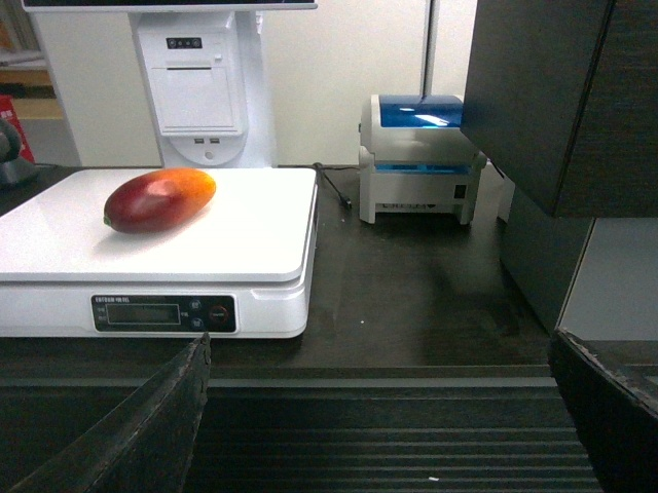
I'd like to know the distance between the mango at (x=159, y=200) and the point at (x=212, y=343). Answer: 14.9 cm
The mango at (x=159, y=200) is how far from the camera? Answer: 40.3 cm
closer to camera: the point at (x=242, y=353) or the dark cabinet at (x=555, y=114)? Answer: the dark cabinet at (x=555, y=114)
